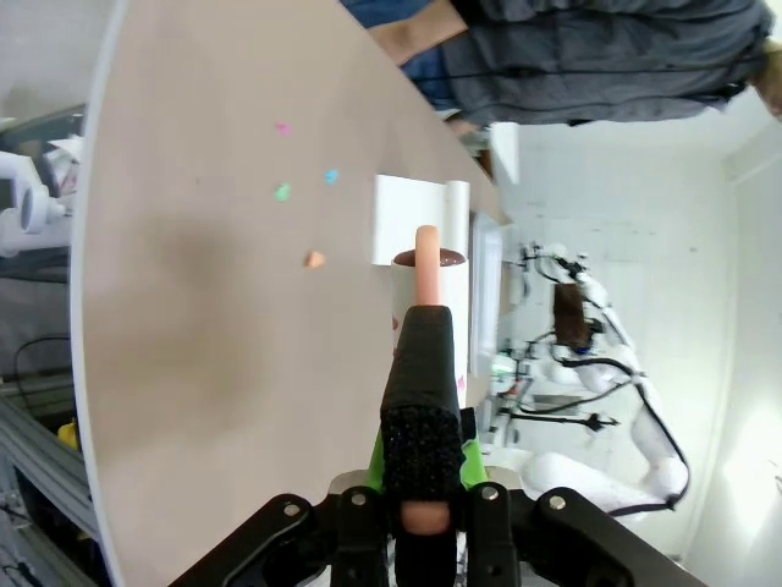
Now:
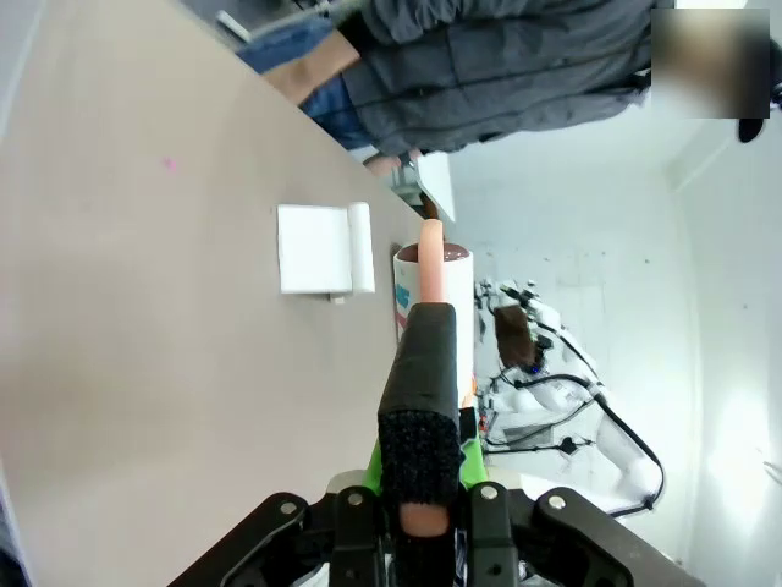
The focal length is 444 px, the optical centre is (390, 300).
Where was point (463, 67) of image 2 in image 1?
[568, 55]
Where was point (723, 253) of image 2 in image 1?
[771, 258]
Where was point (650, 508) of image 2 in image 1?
[671, 507]
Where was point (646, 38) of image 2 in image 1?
[745, 57]
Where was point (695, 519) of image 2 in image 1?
[700, 516]
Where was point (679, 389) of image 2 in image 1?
[707, 384]
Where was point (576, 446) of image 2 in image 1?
[601, 424]
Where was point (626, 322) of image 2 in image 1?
[666, 308]
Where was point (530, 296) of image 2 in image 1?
[580, 269]
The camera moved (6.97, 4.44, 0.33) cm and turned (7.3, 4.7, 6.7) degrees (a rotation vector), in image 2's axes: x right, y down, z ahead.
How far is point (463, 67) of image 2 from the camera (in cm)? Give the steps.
In image 1: (568, 55)
Lens distortion: too large to triangulate
Depth by eye ≈ 67.0 cm
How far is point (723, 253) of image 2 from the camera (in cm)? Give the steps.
In image 1: (771, 258)
Lens distortion: too large to triangulate
Depth by eye ≈ 257.3 cm
